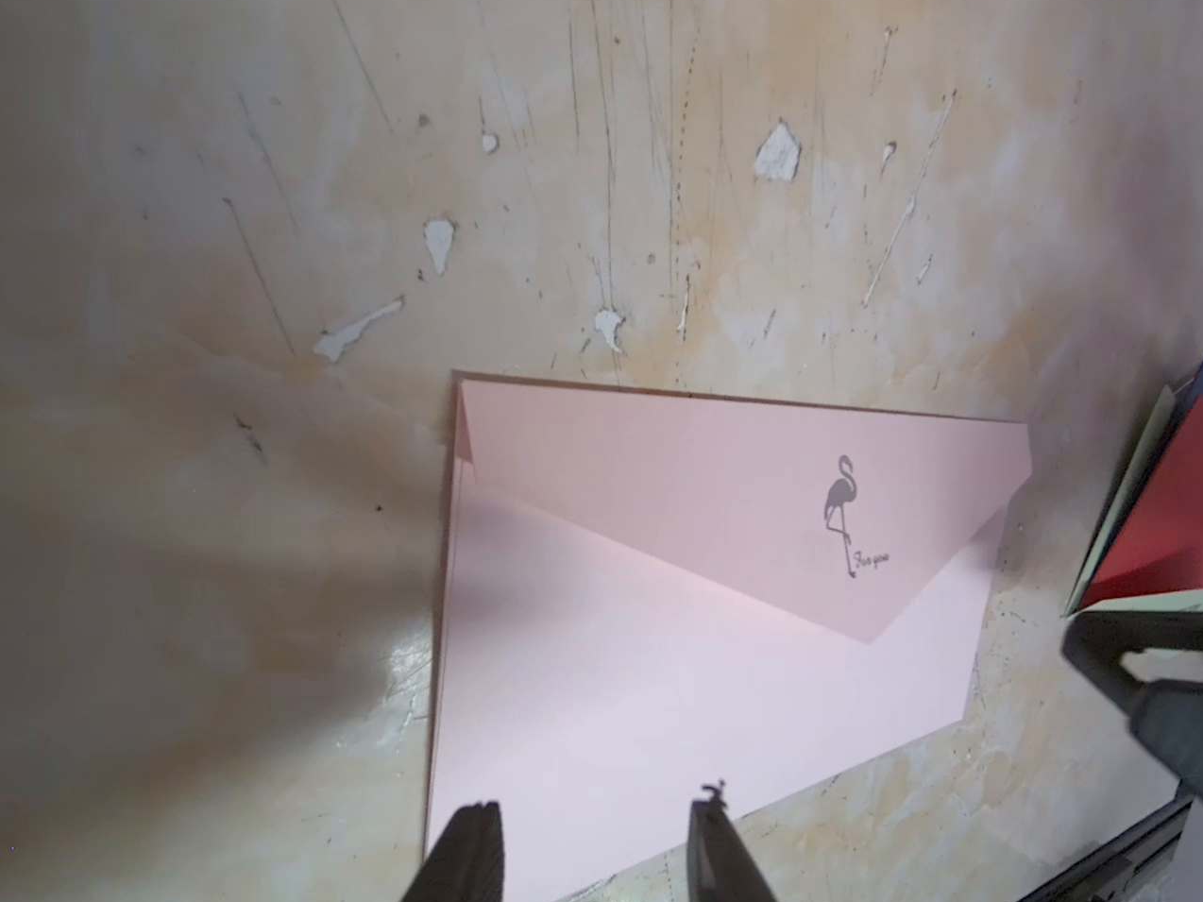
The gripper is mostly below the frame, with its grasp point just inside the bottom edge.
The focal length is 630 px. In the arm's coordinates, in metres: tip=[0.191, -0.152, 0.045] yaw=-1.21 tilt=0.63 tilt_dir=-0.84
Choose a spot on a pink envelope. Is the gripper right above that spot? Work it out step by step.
Pink envelope: at (720, 571)
Where the gripper would land: (475, 716)
Error right in the image ≈ 0.065 m
Error up in the image ≈ 0.014 m
Image right, in the arm's axes = (cos(yaw), sin(yaw)) = (cos(-1.21), sin(-1.21)) = (0.353, -0.936)
Image up, in the arm's axes = (-sin(yaw), cos(yaw)) = (0.936, 0.353)
Move = error right × image right + error up × image up = 0.065 × (0.353, -0.936) + 0.014 × (0.936, 0.353) = (0.036, -0.056) m
New position = tip + move = (0.191, -0.152) + (0.036, -0.056) = (0.227, -0.208) m
Length of the move = √(0.036² + (-0.056)²) = 0.067 m
Lined up (within 0.02 m)? 0.067 ≥ 0.02, so no
